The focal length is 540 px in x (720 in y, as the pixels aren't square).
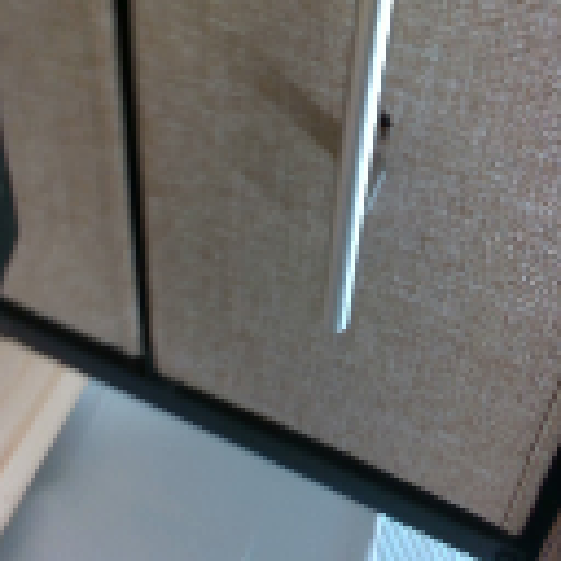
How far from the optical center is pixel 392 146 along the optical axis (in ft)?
0.663

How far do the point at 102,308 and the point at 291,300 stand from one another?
0.360 feet

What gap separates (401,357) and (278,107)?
9.7 centimetres

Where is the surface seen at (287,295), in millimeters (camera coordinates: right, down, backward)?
(3, 6, -247)

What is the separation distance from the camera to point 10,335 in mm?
323

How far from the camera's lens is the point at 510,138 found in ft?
0.613

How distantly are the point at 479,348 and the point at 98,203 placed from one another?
7.13 inches

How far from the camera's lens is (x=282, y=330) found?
0.256 m

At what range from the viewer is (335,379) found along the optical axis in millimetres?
257

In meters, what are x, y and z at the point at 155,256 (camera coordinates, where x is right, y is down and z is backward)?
(-0.061, -0.008, -0.264)

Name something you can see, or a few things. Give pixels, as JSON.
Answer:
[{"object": "topmost drawer handle", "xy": [357, 164]}]

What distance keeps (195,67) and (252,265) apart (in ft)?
0.226

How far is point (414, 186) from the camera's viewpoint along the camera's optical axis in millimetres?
205

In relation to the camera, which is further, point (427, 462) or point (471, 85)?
point (427, 462)

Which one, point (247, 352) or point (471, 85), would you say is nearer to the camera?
point (471, 85)

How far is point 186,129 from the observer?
0.230 metres

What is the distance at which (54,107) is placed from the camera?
248 millimetres
